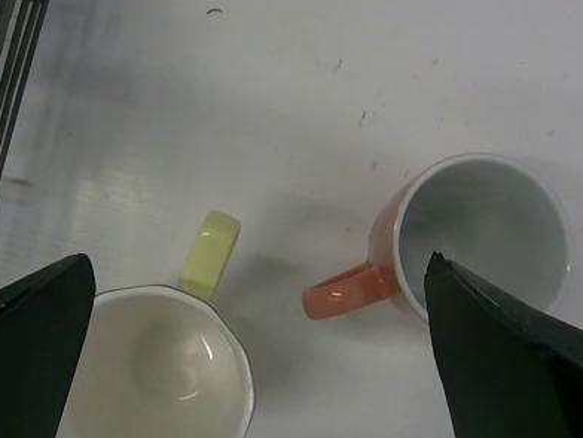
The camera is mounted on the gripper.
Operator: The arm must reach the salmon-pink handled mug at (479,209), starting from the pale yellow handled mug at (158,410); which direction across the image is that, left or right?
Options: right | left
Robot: right
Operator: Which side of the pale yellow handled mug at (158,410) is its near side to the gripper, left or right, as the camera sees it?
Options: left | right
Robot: right
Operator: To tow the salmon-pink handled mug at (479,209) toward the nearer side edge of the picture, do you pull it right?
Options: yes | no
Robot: yes
